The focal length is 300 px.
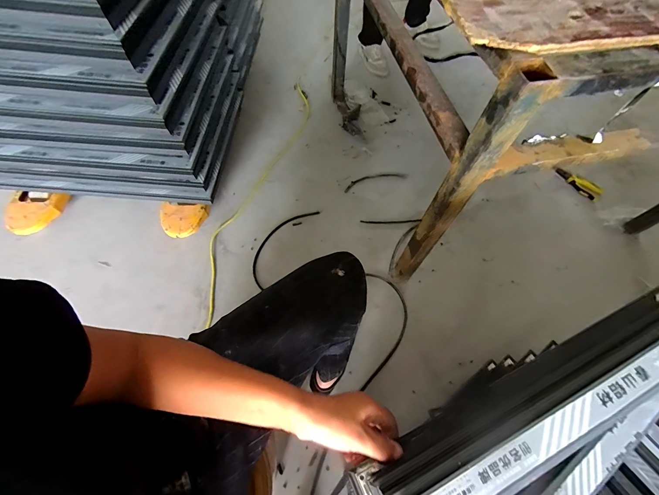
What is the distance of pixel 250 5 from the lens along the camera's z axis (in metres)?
1.186

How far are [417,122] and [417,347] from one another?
3.173 feet

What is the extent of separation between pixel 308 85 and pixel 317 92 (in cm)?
9.5

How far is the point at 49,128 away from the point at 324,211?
812 mm

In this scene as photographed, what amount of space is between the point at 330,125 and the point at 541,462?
1.297 metres

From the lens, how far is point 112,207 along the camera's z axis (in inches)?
40.89

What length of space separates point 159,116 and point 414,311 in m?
0.885

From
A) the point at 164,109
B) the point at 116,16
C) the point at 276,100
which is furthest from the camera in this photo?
the point at 276,100

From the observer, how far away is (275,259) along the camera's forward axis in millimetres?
1069

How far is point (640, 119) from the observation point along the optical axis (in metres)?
1.724

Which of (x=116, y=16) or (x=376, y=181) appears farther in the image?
(x=376, y=181)

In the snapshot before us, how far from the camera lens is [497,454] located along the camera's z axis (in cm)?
28.3

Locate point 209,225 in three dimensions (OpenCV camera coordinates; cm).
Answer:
(-42.5, -7.9, 105.9)

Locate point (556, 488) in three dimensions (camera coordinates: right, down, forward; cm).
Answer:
(25.4, 26.9, 33.5)

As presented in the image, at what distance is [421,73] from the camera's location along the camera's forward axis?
65.0 cm

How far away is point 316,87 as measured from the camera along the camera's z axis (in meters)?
1.484

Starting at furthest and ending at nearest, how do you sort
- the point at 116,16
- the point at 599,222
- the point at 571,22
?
the point at 599,222 > the point at 116,16 > the point at 571,22

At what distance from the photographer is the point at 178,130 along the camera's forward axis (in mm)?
765

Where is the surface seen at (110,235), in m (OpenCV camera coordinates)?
(-0.786, -0.043, 1.075)

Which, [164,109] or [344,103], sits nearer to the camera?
[164,109]

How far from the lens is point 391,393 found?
2.778 feet

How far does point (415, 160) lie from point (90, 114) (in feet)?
3.477

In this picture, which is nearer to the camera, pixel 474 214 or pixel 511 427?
pixel 511 427
